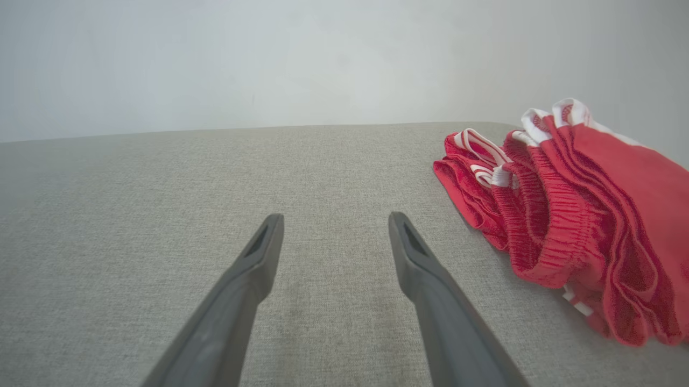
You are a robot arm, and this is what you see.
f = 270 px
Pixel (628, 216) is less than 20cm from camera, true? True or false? true
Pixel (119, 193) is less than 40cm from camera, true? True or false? true
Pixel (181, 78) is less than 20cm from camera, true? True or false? false
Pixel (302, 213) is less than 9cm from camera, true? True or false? false
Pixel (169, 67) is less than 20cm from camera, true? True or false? false
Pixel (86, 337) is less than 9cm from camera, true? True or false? false
